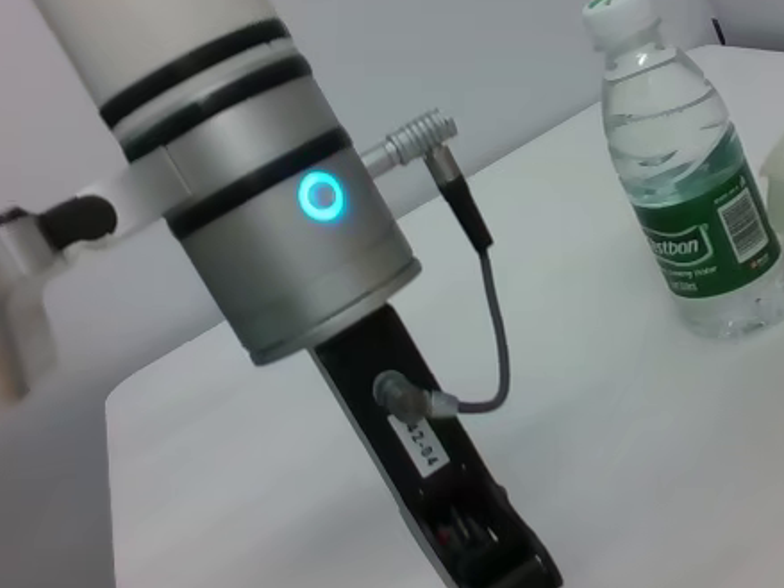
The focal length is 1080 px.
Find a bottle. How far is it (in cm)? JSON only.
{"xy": [675, 145], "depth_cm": 49.7}
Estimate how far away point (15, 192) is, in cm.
83.4
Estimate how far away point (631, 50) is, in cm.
49.2
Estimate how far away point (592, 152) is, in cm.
86.8
